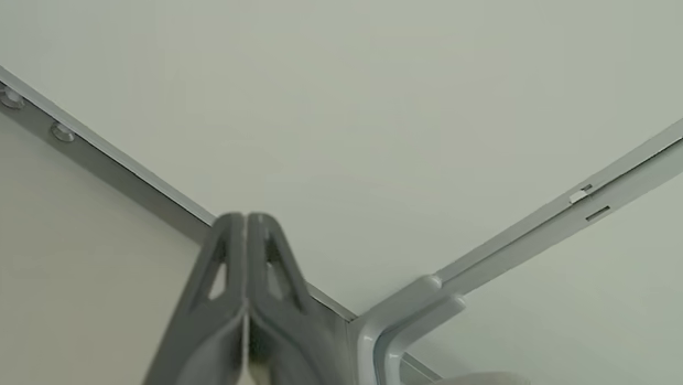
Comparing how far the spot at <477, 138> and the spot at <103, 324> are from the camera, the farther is the spot at <477, 138>.
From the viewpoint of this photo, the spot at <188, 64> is 665 mm away.
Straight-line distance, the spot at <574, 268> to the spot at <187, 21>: 703 mm.
